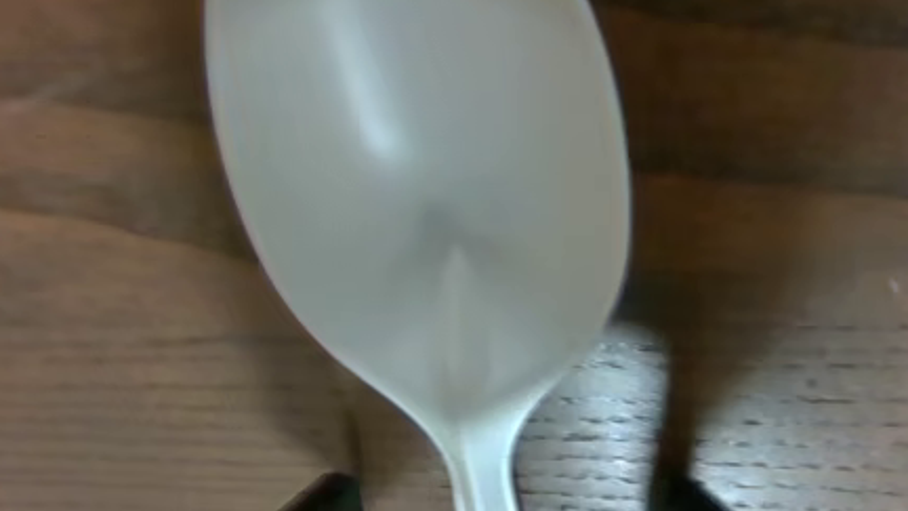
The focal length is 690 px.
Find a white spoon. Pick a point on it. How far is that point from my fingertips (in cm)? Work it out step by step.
Where the fingertips would meet: pixel (491, 510), depth ≈ 9.5 cm
White spoon: pixel (413, 89), depth ≈ 6.8 cm
Forward = object depth - fingertip depth = 6.8 - 9.5 = -2.7 cm
Right of the fingertips ≈ -0.8 cm
Down from the fingertips ≈ -5.1 cm
Distance = √(forward² + right² + down²) = √((-2.7)² + (-0.8)² + (-5.1)²) = 5.8 cm
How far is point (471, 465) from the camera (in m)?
0.091
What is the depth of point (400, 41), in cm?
6.6
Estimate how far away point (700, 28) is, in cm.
6.6
